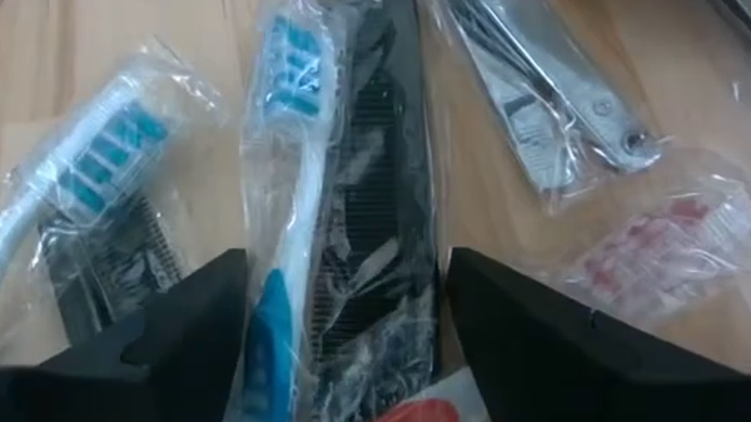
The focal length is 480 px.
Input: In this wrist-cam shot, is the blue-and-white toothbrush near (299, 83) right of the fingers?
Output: No
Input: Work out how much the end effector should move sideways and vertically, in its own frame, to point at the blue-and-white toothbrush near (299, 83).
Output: Left by 0.013 m, then up by 0.039 m
